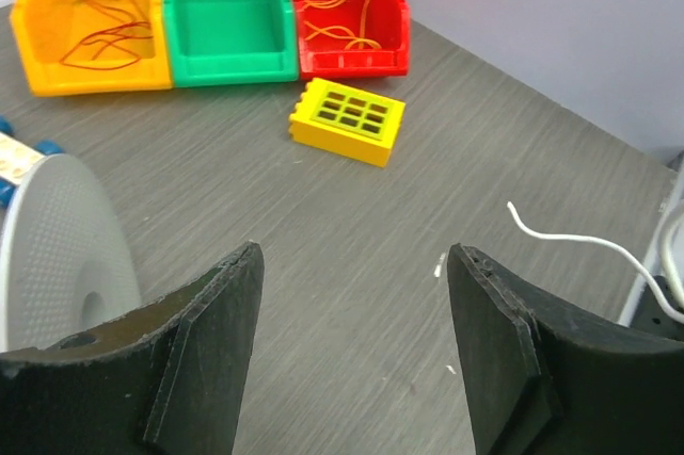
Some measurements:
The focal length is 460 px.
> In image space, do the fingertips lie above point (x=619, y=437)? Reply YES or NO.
YES.
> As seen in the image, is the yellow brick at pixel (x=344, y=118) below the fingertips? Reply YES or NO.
NO.
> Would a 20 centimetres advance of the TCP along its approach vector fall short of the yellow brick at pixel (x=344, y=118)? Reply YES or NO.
YES.
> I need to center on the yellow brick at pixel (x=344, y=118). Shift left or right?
Left.
